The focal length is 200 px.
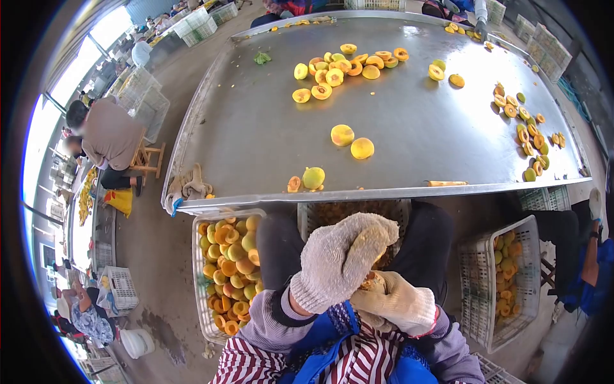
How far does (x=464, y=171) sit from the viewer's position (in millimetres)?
461

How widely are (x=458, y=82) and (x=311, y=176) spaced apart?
68.0cm

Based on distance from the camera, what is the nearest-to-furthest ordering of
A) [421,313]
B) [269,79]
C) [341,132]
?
[421,313], [341,132], [269,79]

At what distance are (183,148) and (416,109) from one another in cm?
87.3

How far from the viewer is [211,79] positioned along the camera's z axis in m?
0.763

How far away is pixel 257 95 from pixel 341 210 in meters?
0.595

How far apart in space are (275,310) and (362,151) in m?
0.413

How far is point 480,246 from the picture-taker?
1.918 ft

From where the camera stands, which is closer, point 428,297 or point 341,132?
point 428,297

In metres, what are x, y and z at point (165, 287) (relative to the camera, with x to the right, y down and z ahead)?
(-1.109, 0.658, 0.927)

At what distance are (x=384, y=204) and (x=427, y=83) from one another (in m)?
0.551

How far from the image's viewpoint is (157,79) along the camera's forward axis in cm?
184.6

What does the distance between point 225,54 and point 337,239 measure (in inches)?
48.66

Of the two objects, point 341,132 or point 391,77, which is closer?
point 341,132

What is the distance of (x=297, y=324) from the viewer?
21.7 centimetres

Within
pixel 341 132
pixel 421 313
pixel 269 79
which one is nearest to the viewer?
pixel 421 313

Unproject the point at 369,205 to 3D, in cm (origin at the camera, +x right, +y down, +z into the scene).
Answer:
(20.9, 5.1, 86.0)

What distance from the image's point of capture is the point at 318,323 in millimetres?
328

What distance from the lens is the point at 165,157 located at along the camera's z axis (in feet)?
3.990

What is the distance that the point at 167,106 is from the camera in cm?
147.3

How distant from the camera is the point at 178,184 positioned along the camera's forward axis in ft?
1.859

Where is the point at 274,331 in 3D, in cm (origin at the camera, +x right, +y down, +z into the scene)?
(-6.4, 18.1, 20.6)

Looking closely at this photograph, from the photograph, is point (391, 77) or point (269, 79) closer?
point (391, 77)
